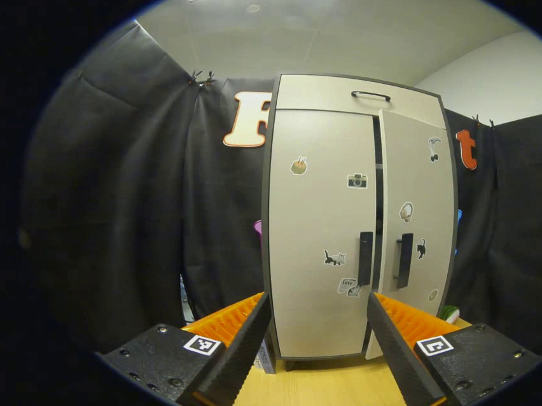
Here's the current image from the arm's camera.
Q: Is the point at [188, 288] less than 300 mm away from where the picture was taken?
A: no
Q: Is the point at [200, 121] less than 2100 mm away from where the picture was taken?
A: yes
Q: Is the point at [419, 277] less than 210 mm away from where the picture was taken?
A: no
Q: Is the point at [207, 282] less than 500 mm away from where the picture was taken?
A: no
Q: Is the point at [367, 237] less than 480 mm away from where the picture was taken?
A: yes
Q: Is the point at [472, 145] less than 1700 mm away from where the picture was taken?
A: yes
